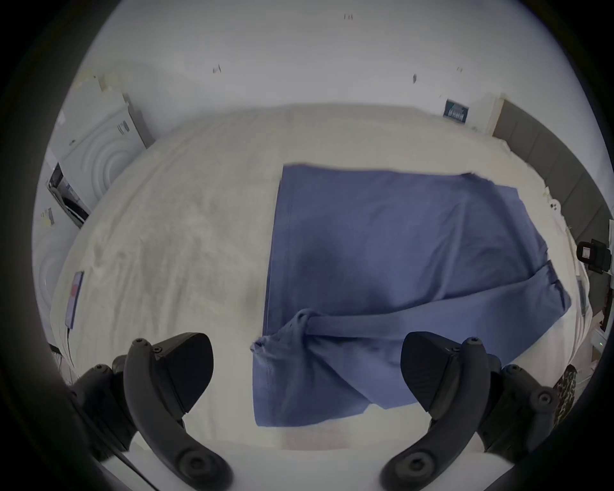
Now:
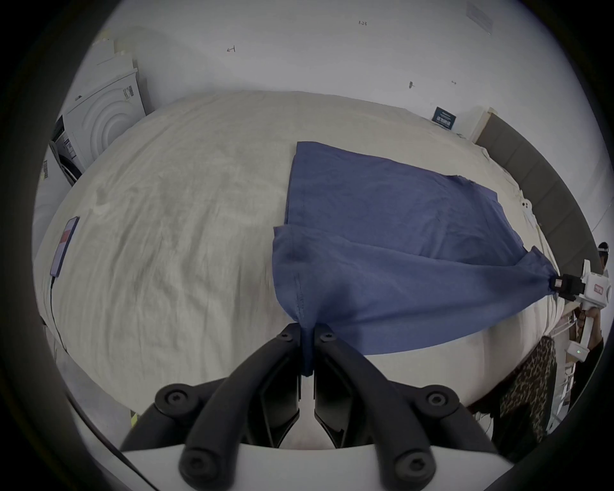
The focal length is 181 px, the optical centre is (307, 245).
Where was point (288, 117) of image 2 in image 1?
[275, 143]
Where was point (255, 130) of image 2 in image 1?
[235, 168]
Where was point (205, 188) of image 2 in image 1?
[178, 259]
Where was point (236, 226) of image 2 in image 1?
[206, 314]
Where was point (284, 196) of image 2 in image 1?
[258, 271]
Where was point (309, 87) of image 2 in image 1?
[305, 98]
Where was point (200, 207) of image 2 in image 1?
[174, 285]
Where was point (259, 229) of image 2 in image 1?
[229, 319]
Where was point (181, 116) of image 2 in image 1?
[171, 153]
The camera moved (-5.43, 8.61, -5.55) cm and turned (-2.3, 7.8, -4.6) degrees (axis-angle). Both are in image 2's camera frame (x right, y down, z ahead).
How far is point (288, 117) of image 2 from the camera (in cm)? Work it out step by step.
Same point in image 1: (275, 143)
Lens distortion: too large to triangulate
Depth ≈ 41.6 cm
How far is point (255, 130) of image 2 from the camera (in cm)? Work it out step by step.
Same point in image 1: (235, 168)
Lens distortion: too large to triangulate
Depth ≈ 35.6 cm
